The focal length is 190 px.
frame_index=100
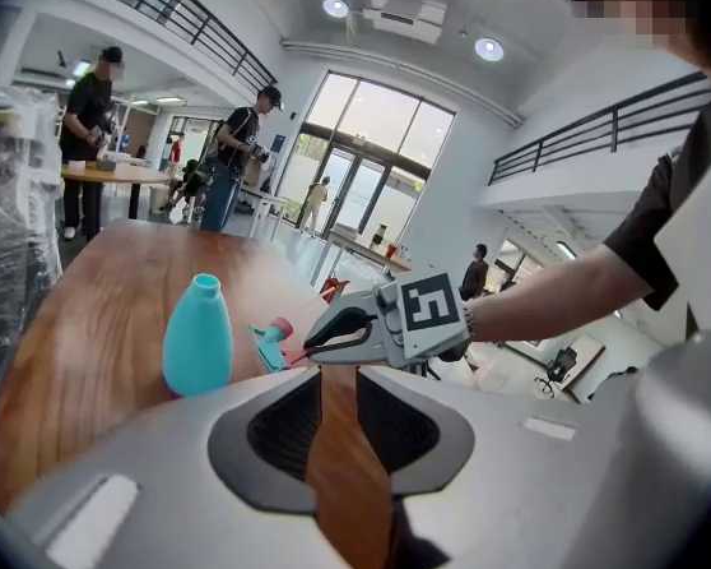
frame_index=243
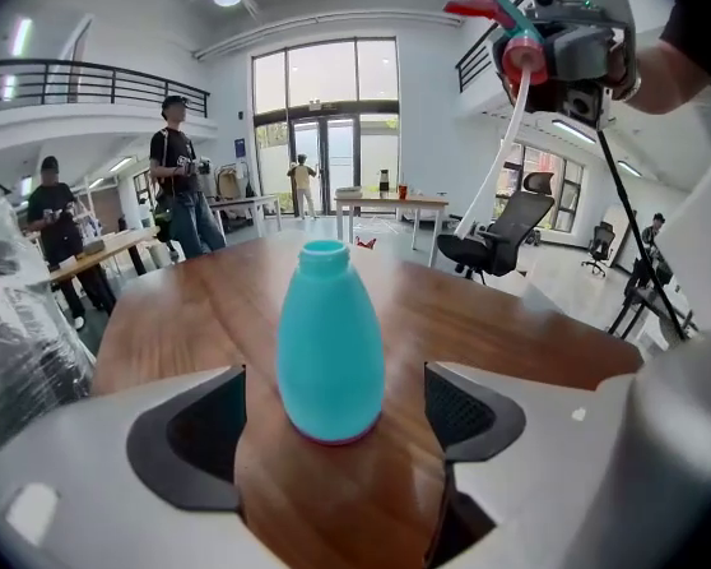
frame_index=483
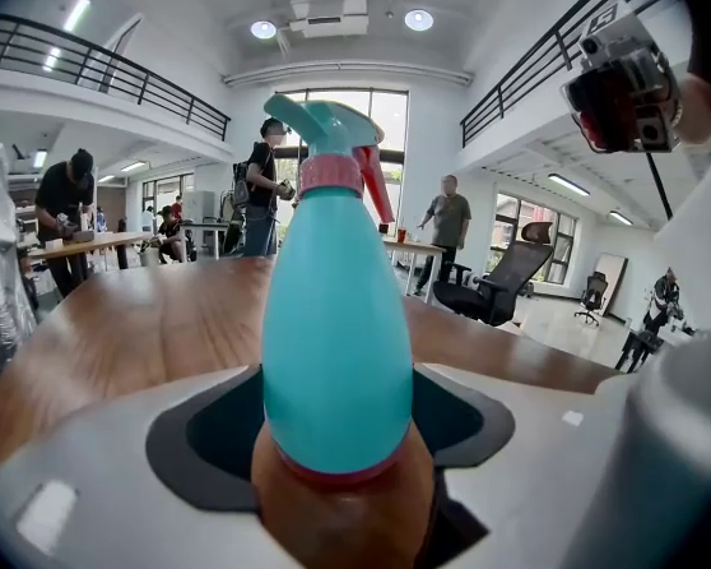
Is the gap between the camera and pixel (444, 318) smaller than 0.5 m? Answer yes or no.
Yes.
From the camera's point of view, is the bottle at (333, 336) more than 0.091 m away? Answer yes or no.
No.
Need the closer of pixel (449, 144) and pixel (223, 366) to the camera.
Pixel (223, 366) sits closer.
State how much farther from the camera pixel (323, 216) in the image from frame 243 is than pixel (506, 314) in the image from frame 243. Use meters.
Looks like 4.46 m.
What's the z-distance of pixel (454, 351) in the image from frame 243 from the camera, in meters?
Pixel (454, 351) in the image from frame 243 sits about 0.21 m away.
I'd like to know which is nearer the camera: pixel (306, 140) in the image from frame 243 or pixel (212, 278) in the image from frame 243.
Looks like pixel (212, 278) in the image from frame 243.
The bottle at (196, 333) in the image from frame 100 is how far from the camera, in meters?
Depth: 0.14 m.
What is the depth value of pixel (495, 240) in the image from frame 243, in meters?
1.10 m, roughly.
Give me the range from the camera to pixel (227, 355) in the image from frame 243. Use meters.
0.19 m or so.
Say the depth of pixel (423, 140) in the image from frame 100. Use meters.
Depth: 3.91 m.
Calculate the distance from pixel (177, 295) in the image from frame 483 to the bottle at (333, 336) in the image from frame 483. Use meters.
Close to 0.33 m.
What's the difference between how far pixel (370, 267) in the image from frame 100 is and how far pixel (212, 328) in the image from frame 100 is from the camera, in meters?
About 4.37 m further away.
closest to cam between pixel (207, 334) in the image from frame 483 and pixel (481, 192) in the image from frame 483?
pixel (207, 334) in the image from frame 483
